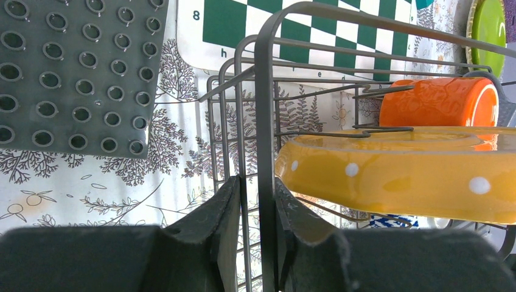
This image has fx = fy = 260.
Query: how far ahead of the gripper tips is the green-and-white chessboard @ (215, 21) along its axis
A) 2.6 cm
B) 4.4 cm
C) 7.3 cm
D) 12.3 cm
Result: D
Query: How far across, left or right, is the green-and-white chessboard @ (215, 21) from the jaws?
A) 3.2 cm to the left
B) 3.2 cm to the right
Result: A
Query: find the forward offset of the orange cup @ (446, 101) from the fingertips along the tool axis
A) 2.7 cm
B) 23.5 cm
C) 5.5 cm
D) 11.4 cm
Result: D
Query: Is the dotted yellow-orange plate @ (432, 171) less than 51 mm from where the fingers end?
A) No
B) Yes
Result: A
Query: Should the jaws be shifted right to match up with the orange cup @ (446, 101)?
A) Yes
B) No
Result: A
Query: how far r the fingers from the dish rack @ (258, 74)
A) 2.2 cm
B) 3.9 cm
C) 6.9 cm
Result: C
